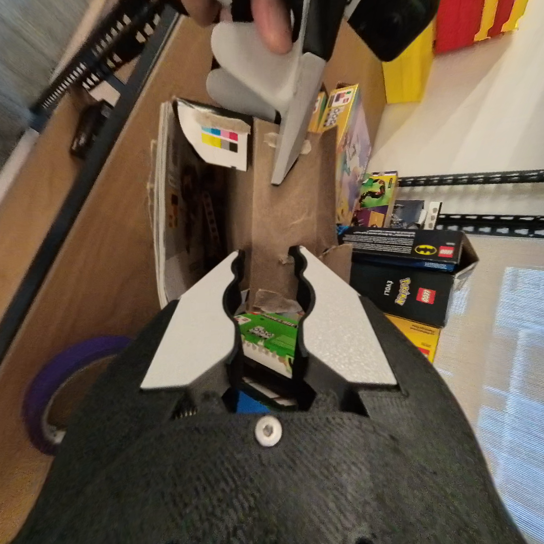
Is the black perforated rail located at (88, 73) less than 80 cm from the camera? Return a boolean. -> True
From this vantage point, how far off is the spot at (382, 52)? -> 18.2 cm
Between the spot at (253, 384) and the purple tape roll located at (56, 390), which is further from where the shot was taken? -> The spot at (253, 384)
how far away is the spot at (114, 303) from the camera in this shot -> 22.0 cm
Can you tell how far the spot at (25, 391) is from the camera? -> 18.0 cm
how far apart the purple tape roll located at (56, 390) and the black perforated rail located at (88, 73) -> 66.8 cm
